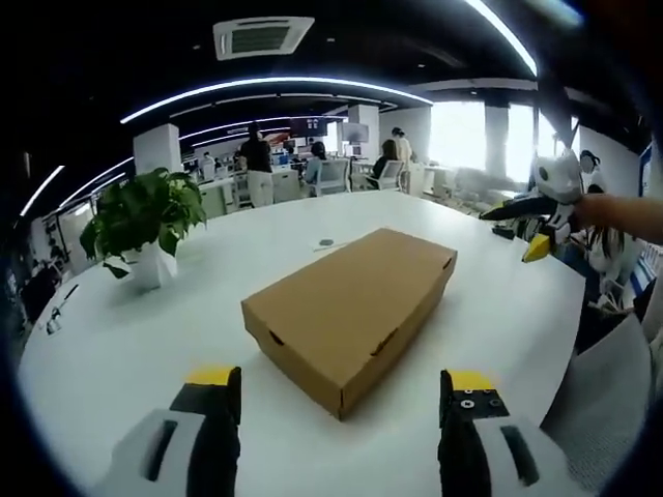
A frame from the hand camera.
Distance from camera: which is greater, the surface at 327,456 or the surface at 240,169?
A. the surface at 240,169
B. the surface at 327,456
A

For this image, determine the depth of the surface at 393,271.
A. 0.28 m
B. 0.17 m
A

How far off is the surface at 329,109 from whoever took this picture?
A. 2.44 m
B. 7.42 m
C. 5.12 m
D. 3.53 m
C

